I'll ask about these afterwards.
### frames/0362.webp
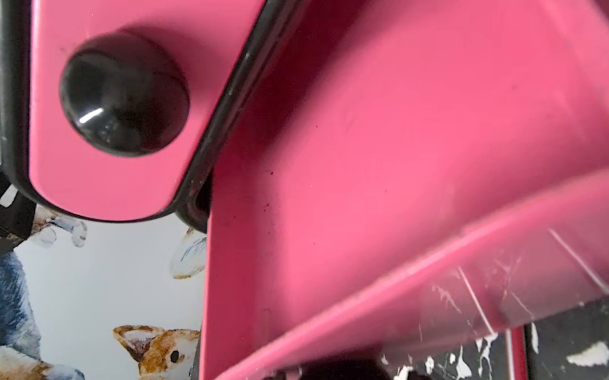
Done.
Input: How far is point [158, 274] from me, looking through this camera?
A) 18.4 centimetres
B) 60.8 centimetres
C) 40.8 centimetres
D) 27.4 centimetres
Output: B
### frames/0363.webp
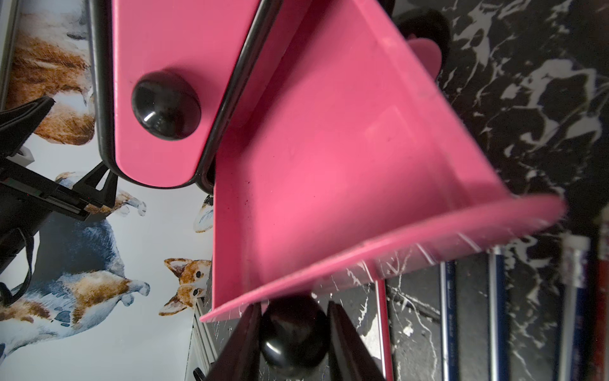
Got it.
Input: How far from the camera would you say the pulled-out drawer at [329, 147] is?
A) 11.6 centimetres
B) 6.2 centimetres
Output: A
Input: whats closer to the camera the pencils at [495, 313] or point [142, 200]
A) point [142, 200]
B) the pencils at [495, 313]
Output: B
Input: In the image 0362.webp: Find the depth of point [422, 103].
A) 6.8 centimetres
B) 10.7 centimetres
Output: B
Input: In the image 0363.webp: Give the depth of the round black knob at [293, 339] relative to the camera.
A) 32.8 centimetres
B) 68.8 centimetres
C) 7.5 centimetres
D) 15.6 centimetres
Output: C
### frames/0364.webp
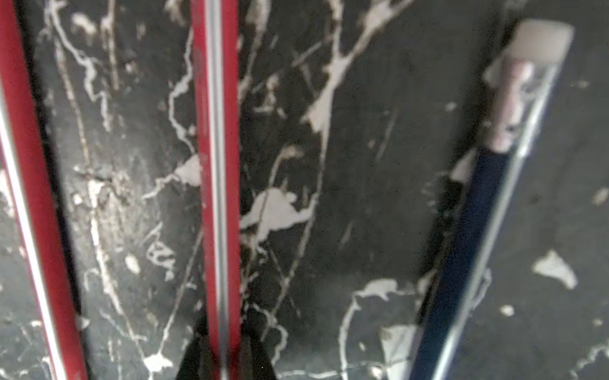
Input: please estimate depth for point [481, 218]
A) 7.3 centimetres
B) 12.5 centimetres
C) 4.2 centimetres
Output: A
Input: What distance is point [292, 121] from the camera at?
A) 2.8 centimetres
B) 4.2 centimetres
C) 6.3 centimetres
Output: C
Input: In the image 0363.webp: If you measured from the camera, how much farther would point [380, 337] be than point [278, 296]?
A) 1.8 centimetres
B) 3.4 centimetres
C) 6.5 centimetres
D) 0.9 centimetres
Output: C
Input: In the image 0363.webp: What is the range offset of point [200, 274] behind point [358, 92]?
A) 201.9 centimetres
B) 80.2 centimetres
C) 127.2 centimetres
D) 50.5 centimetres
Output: D
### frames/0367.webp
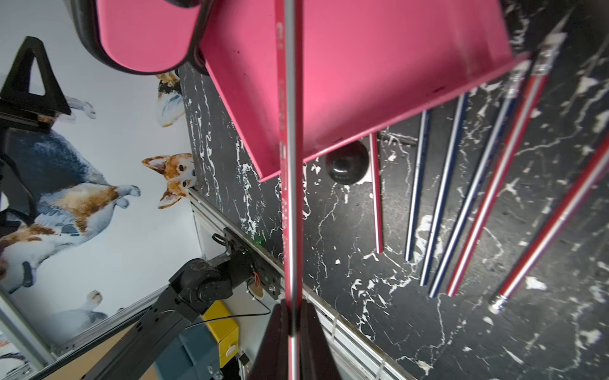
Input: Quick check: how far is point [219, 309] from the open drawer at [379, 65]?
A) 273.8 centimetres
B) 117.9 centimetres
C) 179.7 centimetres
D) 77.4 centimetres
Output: D
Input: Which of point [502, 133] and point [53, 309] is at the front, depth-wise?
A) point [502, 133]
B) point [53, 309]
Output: A
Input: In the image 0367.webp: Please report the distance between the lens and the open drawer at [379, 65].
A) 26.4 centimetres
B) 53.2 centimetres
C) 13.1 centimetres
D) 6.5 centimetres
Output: C
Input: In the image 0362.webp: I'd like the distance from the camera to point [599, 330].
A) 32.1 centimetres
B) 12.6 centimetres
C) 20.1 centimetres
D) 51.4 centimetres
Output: B
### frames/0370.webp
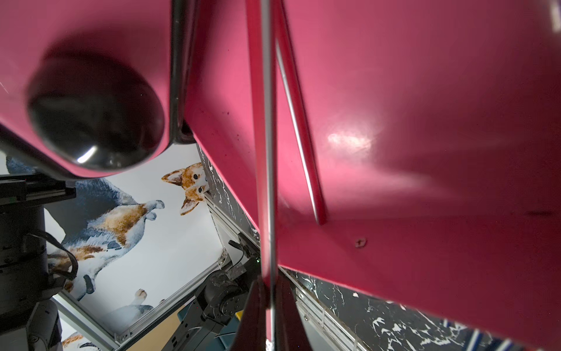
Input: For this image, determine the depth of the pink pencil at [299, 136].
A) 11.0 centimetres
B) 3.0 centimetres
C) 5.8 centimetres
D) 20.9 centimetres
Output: A
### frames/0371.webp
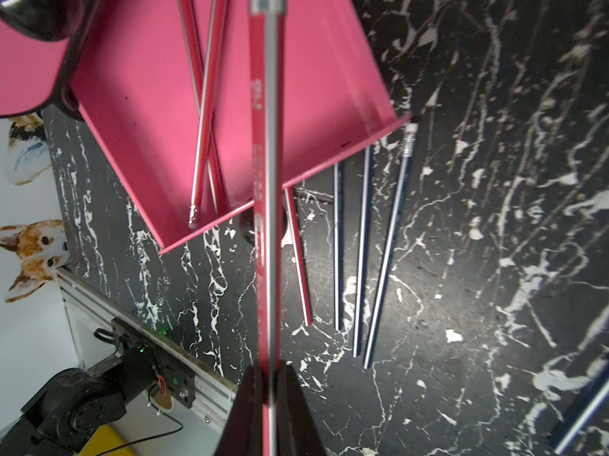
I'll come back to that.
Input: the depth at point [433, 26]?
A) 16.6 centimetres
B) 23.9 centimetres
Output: A
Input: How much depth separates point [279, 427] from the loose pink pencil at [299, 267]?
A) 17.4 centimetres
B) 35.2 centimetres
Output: A
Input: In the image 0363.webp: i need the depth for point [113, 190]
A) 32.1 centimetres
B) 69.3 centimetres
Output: A
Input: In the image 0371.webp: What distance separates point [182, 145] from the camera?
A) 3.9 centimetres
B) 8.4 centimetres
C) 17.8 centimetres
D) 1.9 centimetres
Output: C
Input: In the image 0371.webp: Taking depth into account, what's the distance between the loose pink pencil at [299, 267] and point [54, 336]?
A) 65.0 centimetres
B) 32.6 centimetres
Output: A
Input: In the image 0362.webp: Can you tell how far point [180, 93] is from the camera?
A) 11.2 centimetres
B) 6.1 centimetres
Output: A
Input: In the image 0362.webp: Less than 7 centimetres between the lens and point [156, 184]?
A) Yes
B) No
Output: B
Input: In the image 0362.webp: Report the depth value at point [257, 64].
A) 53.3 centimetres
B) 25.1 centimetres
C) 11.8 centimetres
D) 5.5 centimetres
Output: C
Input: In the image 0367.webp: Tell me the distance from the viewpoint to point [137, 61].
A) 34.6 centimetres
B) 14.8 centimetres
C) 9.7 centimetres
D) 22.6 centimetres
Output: B
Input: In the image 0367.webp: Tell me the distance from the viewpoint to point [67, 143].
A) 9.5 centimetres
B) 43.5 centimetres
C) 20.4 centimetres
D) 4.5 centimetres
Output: B
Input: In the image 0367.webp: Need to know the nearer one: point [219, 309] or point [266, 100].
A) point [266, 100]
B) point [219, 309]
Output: A
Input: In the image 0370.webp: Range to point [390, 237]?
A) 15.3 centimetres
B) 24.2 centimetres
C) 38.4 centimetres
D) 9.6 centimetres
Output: D
